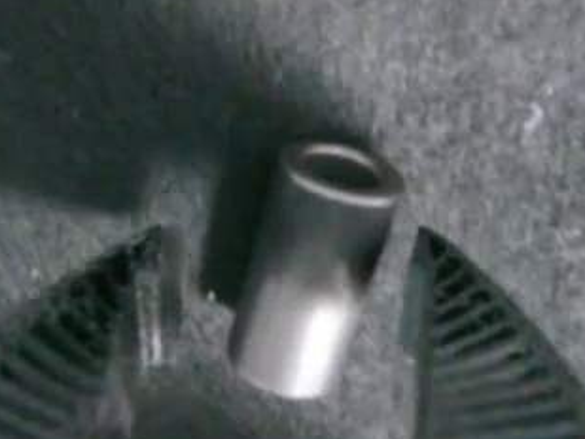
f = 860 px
Which one is more distant from the lens: the spot at (80, 419) or the spot at (281, 246)?
the spot at (281, 246)

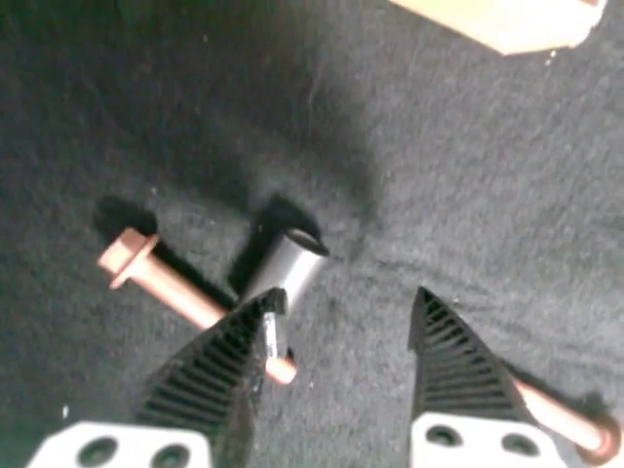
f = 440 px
Which one is more distant from the lens: the spot at (491, 415) or the spot at (108, 139)?
the spot at (108, 139)

